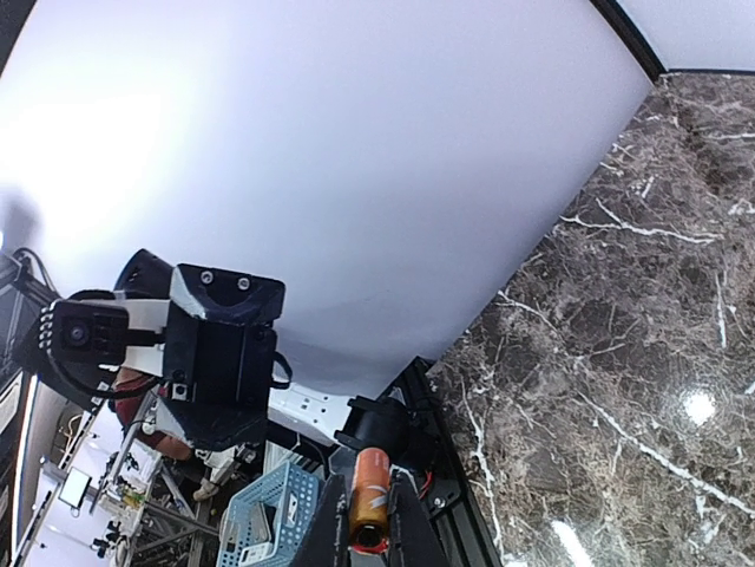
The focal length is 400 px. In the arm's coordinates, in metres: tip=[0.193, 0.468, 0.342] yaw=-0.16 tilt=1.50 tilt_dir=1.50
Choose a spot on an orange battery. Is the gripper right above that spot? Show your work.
Orange battery: at (368, 502)
Going straight down, the gripper lands at: (368, 489)
Gap right in the image ≈ 0.005 m
Gap up in the image ≈ -0.007 m
Image right, in the arm's axes = (cos(yaw), sin(yaw)) = (cos(-0.16), sin(-0.16)) = (0.987, -0.159)
Image up, in the arm's axes = (-sin(yaw), cos(yaw)) = (0.159, 0.987)
Move = gap right * image right + gap up * image up = 0.005 * (0.987, -0.159) + (-0.007) * (0.159, 0.987) = (0.004, -0.008) m
Target = tip + move = (0.193, 0.468) + (0.004, -0.008) = (0.197, 0.460) m
Length of the move = sqrt(0.004^2 + (-0.008)^2) = 0.009 m
Lined up (within 0.02 m)? 0.009 < 0.02, so yes
